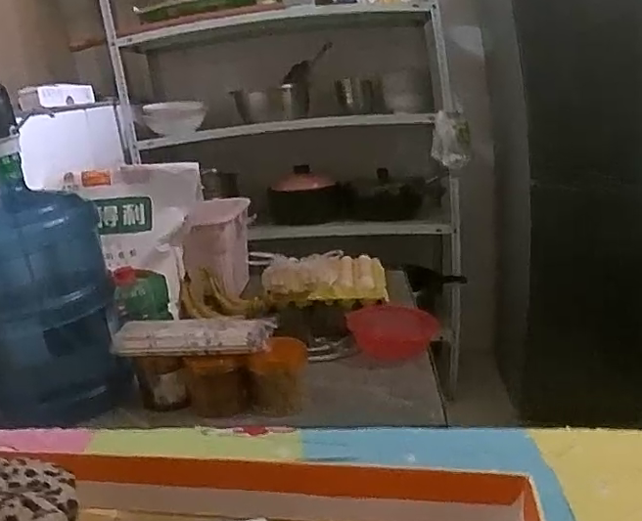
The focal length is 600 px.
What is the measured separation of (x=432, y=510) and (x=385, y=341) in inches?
34.34

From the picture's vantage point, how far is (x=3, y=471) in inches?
7.09

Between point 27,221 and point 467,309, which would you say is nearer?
point 27,221

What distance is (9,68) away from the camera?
1.457m

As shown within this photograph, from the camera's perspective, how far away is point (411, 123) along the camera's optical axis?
2.071 m

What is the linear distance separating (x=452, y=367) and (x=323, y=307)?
811 millimetres

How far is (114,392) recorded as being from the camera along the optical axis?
967 mm

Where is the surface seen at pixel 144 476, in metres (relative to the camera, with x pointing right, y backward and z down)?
(-0.078, -0.247, 0.096)

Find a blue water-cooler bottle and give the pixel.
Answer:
[32, 309]

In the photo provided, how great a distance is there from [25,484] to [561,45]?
1.741 metres

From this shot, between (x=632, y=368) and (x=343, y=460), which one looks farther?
(x=632, y=368)

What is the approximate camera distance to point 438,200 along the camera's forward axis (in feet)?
6.294

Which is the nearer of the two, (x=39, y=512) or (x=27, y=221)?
(x=39, y=512)

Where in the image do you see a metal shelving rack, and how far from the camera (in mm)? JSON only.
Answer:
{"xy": [282, 65], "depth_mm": 2082}

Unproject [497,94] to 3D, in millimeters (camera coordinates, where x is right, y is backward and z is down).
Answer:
(598, -1890, -575)

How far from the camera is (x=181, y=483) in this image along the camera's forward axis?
24.5cm

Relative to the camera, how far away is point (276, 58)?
2072 mm

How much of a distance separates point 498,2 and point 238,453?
1.753 metres

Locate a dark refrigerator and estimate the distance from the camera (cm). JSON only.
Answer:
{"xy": [585, 182], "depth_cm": 164.0}

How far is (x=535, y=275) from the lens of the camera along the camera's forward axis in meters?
1.716
